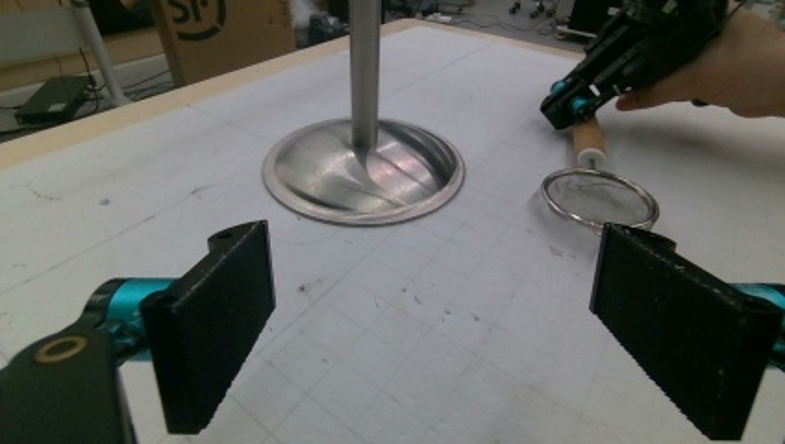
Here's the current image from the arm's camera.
the handle at (587, 132) breadth - 24 millimeters
